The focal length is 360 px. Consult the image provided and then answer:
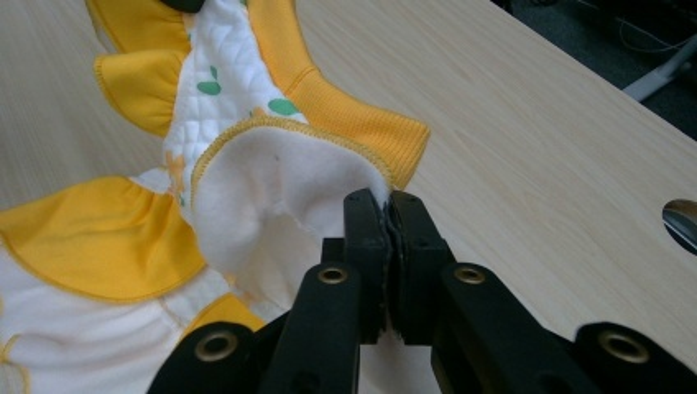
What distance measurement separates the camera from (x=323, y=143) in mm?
95

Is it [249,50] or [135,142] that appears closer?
[249,50]

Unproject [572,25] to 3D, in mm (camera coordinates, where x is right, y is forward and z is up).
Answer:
(918, 1446, 700)

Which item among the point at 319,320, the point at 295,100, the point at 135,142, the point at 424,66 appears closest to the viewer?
the point at 319,320

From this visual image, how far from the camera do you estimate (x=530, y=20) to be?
4.754 feet

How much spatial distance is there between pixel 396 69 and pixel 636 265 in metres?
0.243

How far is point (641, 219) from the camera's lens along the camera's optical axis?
268mm

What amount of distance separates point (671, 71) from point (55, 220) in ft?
5.756

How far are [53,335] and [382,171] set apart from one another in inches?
8.90

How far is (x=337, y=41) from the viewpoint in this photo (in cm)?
34.4

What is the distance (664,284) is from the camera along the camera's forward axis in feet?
0.797

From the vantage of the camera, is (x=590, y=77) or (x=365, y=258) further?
(x=590, y=77)

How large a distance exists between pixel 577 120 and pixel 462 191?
0.460 feet

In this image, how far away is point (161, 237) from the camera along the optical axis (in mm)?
233

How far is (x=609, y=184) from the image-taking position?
281 millimetres

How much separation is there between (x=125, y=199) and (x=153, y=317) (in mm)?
90

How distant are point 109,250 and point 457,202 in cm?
23.9

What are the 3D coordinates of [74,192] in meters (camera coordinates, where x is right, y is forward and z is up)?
(-0.189, 0.246, 0.003)

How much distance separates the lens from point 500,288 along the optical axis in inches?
2.57

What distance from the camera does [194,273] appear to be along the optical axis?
0.221 metres

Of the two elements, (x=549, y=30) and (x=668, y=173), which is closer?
(x=668, y=173)

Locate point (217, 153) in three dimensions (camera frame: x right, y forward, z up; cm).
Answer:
(-3.7, 10.2, 1.2)

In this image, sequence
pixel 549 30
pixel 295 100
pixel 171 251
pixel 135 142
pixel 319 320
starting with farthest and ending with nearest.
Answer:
1. pixel 549 30
2. pixel 135 142
3. pixel 171 251
4. pixel 295 100
5. pixel 319 320
